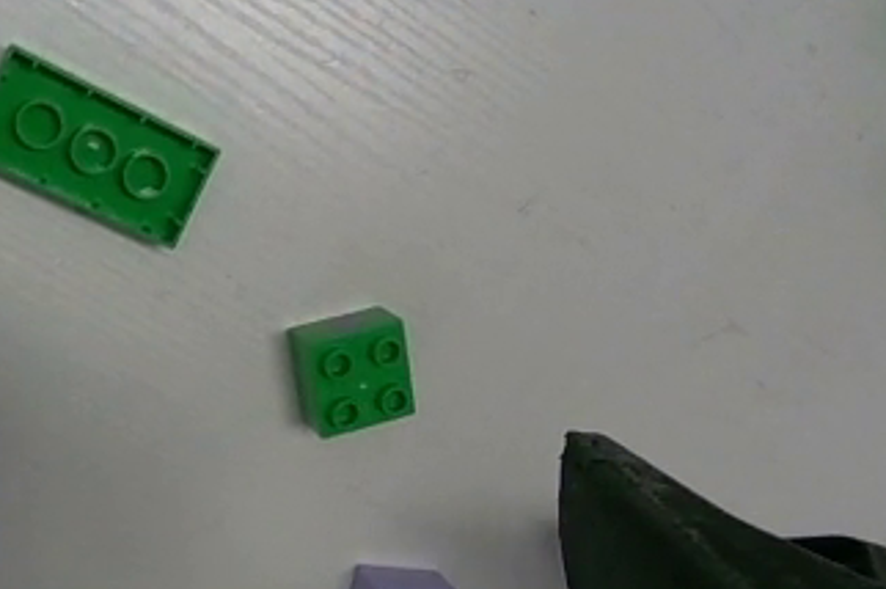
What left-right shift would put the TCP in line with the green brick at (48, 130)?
Left by 6.6 centimetres.
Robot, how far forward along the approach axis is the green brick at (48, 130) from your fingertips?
14.7 centimetres.
